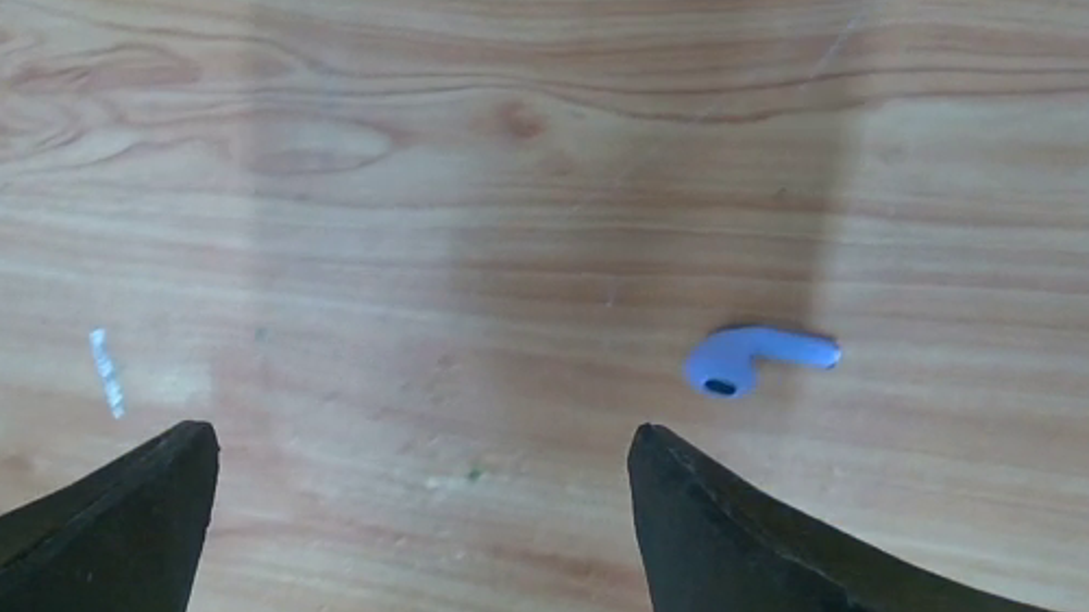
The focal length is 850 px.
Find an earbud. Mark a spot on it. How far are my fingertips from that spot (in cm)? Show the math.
Where the fingertips would meet: at (420, 448), depth ≈ 14.9 cm
Earbud: at (722, 373), depth ≈ 18.7 cm
Forward = object depth - fingertip depth = 18.7 - 14.9 = 3.8 cm
Right of the fingertips ≈ 6.5 cm
Down from the fingertips ≈ -1.1 cm
Straight-line distance = sqrt(forward^2 + right^2 + down^2) = sqrt(3.8^2 + 6.5^2 + (-1.1)^2) = 7.6 cm
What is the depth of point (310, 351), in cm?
22.0
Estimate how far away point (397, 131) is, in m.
0.197
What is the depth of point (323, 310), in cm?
21.6
